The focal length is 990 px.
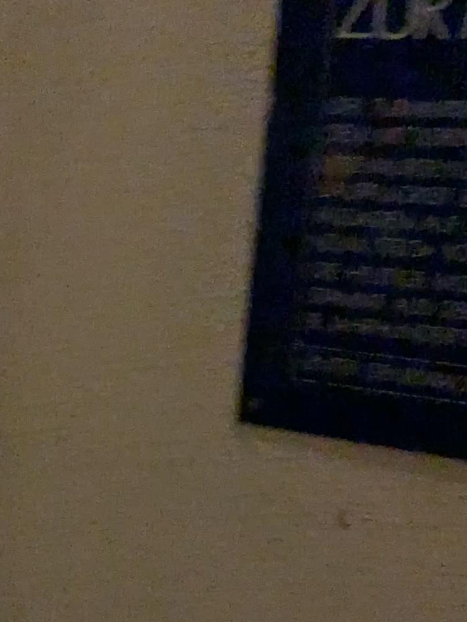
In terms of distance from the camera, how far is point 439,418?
1.73 ft

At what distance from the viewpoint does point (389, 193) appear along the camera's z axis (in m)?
0.53

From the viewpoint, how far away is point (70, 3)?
1.95 ft

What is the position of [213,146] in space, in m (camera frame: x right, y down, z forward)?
(-0.01, -0.09, 0.56)

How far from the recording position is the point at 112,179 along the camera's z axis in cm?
59

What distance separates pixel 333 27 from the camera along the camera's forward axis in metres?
0.54

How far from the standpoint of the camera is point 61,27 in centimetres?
60

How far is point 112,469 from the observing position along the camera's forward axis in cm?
59

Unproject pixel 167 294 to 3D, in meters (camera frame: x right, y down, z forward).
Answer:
(-0.04, -0.01, 0.58)

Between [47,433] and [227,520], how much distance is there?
127 millimetres

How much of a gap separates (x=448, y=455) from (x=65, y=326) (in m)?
0.24

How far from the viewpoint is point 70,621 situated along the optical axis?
61 centimetres

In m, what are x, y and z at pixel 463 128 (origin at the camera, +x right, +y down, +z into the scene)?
(0.12, -0.09, 0.52)

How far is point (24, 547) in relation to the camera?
2.03 feet
